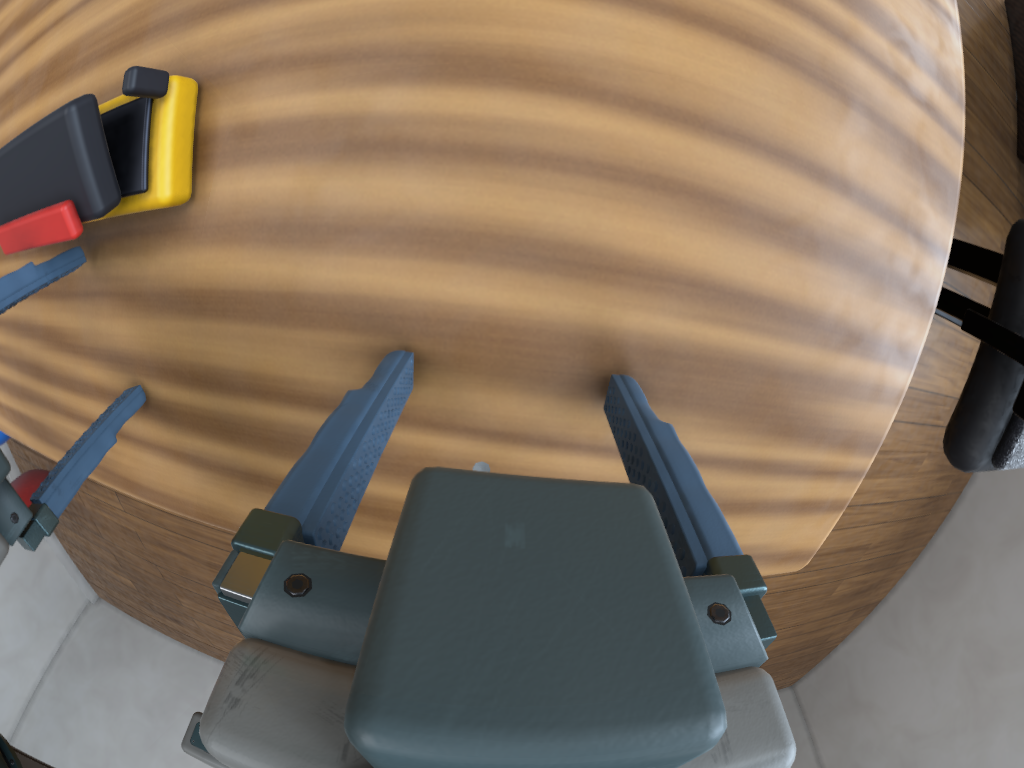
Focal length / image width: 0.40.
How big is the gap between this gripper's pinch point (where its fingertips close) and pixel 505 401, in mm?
13

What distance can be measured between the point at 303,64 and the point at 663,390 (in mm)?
207

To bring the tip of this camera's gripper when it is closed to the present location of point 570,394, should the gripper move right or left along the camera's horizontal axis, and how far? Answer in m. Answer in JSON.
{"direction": "right", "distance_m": 0.026}

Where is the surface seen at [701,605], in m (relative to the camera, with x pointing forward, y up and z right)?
(0.056, -0.037, 0.031)

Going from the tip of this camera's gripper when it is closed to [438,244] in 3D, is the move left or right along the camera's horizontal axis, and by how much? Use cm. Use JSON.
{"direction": "left", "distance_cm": 2.8}

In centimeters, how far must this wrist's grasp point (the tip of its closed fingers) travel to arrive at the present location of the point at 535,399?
1.6

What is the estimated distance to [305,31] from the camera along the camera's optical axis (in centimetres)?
10.6

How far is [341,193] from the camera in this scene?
138 mm

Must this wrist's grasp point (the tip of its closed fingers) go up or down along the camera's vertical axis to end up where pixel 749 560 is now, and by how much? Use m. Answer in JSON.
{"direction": "down", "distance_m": 0.041}

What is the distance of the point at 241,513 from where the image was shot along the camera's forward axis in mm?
216

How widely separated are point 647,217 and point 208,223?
188 millimetres

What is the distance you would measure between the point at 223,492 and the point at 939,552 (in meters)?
3.007

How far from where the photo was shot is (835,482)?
0.203 m

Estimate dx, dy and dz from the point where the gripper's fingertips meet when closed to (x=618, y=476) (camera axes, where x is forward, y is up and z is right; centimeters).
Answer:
(2.7, -4.7, 5.3)

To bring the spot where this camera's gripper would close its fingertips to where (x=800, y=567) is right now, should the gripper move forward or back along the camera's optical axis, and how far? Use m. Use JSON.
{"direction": "forward", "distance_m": 0.074}

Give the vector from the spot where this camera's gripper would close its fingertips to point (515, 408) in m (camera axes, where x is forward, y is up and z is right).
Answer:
(0.010, -0.012, 0.002)

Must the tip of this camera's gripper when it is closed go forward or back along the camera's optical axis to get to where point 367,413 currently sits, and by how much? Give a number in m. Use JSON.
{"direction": "back", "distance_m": 0.051}

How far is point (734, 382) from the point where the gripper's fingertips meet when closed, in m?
0.104

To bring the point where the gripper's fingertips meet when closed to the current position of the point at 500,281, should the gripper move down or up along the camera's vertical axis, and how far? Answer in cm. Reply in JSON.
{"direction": "up", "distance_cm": 3.8}

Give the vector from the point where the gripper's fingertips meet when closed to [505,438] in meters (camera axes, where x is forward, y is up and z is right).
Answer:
(0.017, -0.026, -0.003)
